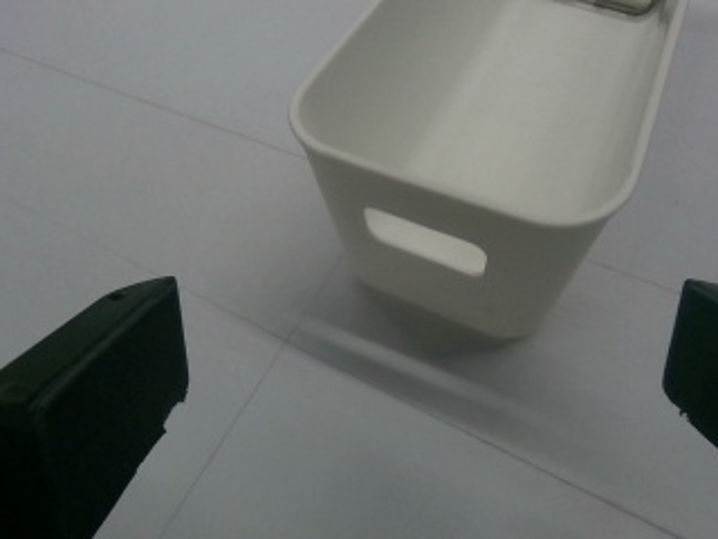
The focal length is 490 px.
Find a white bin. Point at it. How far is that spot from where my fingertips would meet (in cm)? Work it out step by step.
Where the fingertips would meet: at (416, 297), depth ≈ 11.2 cm
White bin: at (472, 111), depth ≈ 26.6 cm
Ahead = object depth - fingertip depth = 26.6 - 11.2 = 15.4 cm
Right of the fingertips ≈ 4.2 cm
Down from the fingertips ≈ -9.3 cm
Straight-line distance = √(ahead² + right² + down²) = √(15.4² + 4.2² + (-9.3)²) = 18.5 cm
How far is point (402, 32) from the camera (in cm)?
20.0
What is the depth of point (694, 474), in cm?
17.4
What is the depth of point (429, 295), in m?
0.19
